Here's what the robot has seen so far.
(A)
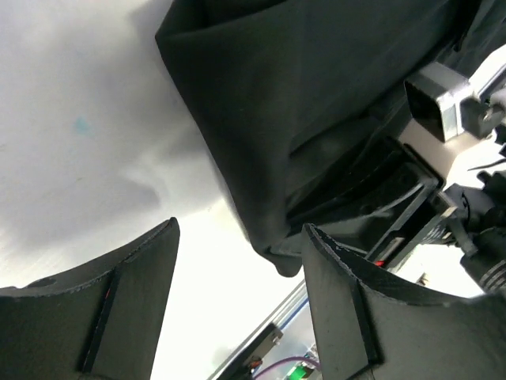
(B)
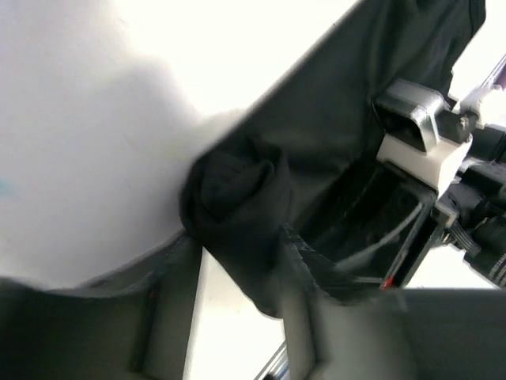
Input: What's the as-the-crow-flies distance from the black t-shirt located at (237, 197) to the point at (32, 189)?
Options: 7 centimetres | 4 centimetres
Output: 7 centimetres
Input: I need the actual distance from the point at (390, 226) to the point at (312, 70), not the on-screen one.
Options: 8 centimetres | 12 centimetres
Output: 12 centimetres
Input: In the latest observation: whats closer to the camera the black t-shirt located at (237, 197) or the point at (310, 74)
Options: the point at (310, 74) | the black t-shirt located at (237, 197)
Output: the black t-shirt located at (237, 197)
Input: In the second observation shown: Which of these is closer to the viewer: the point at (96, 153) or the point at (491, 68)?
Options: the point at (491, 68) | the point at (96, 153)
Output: the point at (96, 153)
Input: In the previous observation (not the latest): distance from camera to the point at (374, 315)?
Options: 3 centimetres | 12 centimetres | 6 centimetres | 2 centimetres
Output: 6 centimetres
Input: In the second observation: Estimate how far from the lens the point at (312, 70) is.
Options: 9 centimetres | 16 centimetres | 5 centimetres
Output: 16 centimetres
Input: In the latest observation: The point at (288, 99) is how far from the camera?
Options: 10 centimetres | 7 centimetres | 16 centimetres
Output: 16 centimetres
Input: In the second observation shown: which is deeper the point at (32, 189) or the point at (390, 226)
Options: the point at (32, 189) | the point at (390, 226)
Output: the point at (390, 226)
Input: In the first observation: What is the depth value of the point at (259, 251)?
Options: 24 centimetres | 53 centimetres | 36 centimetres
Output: 24 centimetres
